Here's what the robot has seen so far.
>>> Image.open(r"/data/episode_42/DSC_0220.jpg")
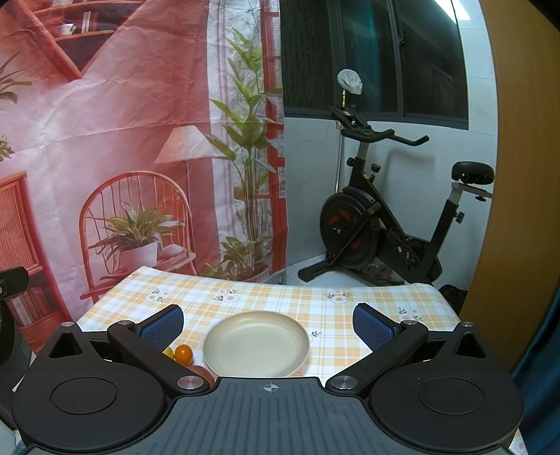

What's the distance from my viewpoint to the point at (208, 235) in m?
1.010 meters.
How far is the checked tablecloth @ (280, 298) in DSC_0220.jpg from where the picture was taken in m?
0.639 meters.
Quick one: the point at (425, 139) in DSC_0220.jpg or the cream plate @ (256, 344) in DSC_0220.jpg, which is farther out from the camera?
The point at (425, 139) in DSC_0220.jpg.
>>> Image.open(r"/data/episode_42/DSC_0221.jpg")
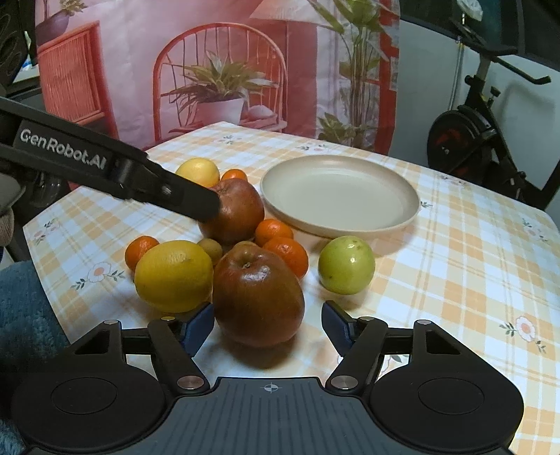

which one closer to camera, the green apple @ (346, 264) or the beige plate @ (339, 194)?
The green apple.
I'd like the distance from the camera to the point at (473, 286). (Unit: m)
0.197 meters.
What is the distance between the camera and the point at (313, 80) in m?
0.740 meters.
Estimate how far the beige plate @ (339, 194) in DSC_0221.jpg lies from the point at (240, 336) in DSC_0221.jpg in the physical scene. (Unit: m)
0.246 meters.
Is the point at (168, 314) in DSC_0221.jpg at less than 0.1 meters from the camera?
No.
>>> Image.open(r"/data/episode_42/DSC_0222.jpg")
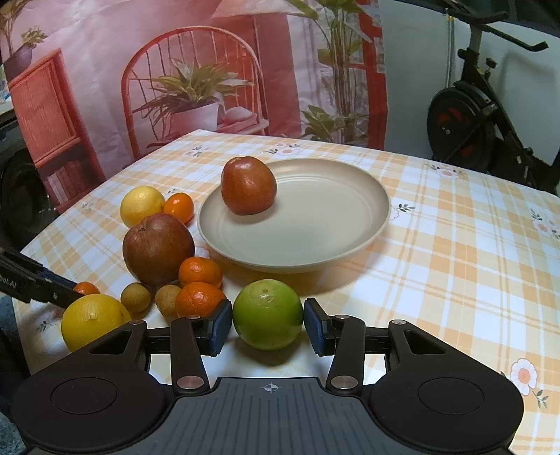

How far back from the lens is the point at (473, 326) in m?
0.145 meters.
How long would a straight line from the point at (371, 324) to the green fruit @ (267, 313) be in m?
0.088 meters.
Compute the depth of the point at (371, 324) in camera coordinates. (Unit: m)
0.170 meters.
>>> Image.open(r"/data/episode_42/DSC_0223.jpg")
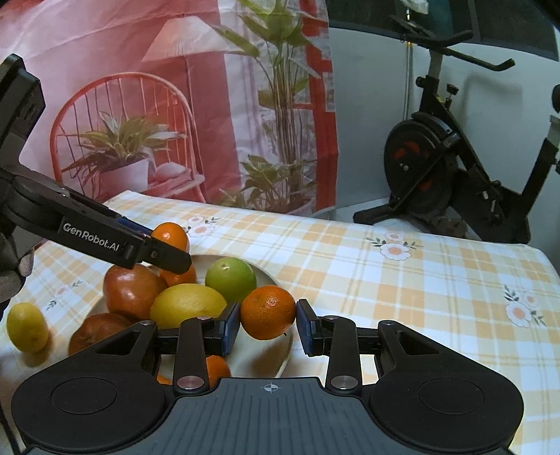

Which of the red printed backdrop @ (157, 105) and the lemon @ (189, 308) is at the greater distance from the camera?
The red printed backdrop.
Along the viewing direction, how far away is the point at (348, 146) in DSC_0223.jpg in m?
1.226 meters.
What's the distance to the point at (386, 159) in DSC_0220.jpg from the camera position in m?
1.472 meters.
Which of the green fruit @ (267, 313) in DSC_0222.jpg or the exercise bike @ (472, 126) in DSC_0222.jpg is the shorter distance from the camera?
The green fruit.
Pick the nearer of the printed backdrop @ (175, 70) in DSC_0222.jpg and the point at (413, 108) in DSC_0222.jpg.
The printed backdrop @ (175, 70) in DSC_0222.jpg.
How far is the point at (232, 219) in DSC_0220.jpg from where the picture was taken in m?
1.067 meters.
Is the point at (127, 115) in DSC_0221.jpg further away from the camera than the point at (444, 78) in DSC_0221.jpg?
No.
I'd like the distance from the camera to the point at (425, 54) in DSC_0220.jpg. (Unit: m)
1.073 meters.
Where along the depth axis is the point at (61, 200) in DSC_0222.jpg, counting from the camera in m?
0.620 meters.
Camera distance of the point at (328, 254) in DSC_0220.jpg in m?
1.820 meters.
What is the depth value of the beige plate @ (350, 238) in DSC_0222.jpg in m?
0.235 meters.
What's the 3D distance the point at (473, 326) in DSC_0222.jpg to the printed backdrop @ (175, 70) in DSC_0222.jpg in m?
0.799 meters.
